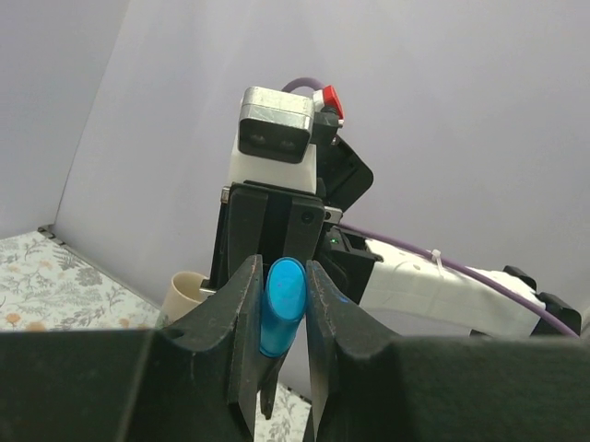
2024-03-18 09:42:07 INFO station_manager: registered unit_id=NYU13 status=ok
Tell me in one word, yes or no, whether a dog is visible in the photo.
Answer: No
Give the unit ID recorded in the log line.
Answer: The unit ID is NYU13.
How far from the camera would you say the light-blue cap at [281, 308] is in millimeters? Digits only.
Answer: 119
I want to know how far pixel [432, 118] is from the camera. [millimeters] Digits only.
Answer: 598
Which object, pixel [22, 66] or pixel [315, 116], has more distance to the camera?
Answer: pixel [22, 66]
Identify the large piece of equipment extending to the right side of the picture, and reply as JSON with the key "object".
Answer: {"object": "white and black robot arm"}
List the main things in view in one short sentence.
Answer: There are dark gripper fingers, a bright blue rounded object, a white and black robot arm with a purple cable, a patterned surface and a plain grey wall.
